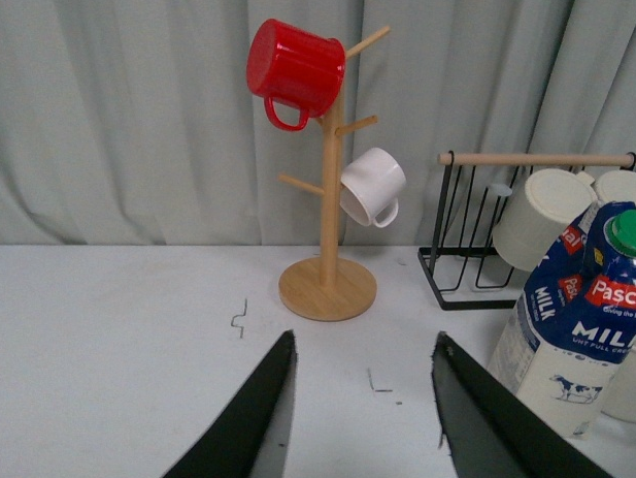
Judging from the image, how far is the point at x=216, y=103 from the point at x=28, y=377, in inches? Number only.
14.1
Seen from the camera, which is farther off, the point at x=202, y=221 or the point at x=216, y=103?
point at x=202, y=221
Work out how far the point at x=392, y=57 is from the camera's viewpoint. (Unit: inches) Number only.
18.4
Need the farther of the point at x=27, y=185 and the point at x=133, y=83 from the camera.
point at x=27, y=185
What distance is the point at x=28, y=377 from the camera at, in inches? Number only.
16.2
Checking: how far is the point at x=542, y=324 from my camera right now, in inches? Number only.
12.1
